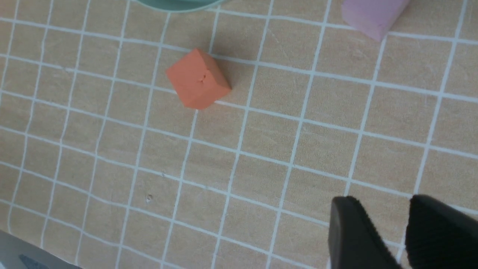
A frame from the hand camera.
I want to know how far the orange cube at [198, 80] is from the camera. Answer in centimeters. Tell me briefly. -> Looking through the camera, the orange cube at [198, 80] is about 27.7cm away.
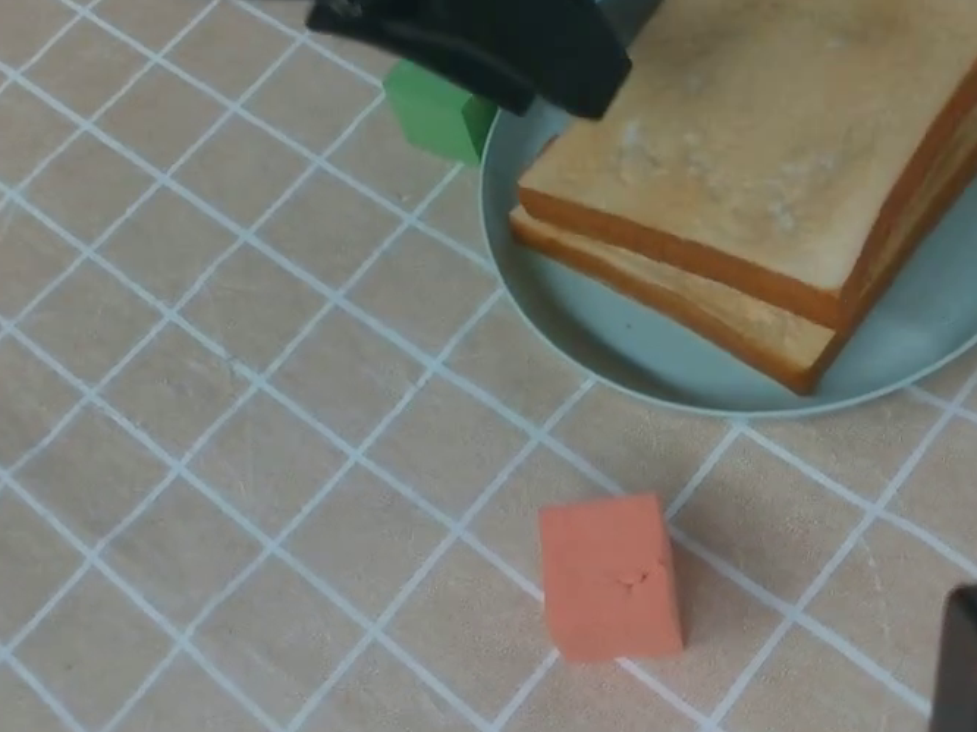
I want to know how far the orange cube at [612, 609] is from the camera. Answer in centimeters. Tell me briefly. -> Looking through the camera, the orange cube at [612, 609] is about 36.0cm away.
